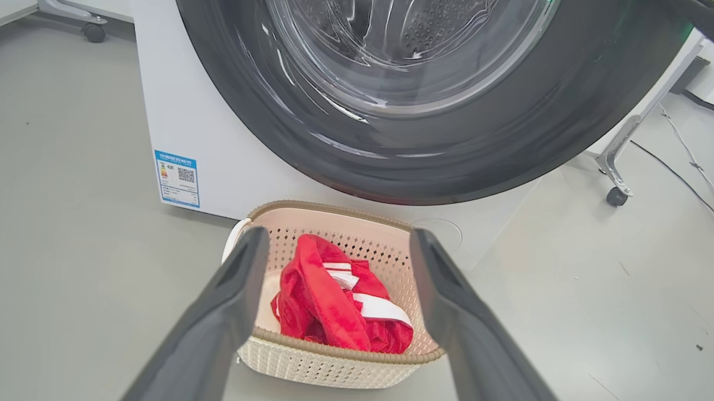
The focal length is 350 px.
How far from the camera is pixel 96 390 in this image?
401 millimetres

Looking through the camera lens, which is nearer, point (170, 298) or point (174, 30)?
point (174, 30)

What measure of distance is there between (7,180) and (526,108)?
0.84 meters

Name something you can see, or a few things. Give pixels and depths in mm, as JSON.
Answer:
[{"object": "clothes", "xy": [323, 303], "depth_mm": 424}, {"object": "wheeled frame leg", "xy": [612, 195], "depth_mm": 1111}, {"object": "basket", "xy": [330, 365], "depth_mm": 384}, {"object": "white washing machine", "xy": [164, 71], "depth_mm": 459}, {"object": "door", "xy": [244, 87], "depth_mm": 435}]

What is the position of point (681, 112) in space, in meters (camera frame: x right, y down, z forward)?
(2.211, -0.603, 2.388)

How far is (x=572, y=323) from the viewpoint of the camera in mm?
698

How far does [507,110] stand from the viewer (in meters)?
0.42

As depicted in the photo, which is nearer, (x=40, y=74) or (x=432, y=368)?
(x=432, y=368)

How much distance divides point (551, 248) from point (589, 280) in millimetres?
104

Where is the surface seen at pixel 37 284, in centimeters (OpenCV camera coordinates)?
(-45.6, 12.0, 47.5)

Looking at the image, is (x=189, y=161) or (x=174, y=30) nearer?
(x=174, y=30)

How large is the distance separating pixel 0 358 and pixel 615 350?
3.207 ft

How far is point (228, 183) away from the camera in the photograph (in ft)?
1.88

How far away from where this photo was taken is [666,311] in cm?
80.0

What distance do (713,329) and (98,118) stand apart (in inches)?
59.15

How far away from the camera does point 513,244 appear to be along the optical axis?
2.744 ft

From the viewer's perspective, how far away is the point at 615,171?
1146mm

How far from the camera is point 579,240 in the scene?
92.2 cm
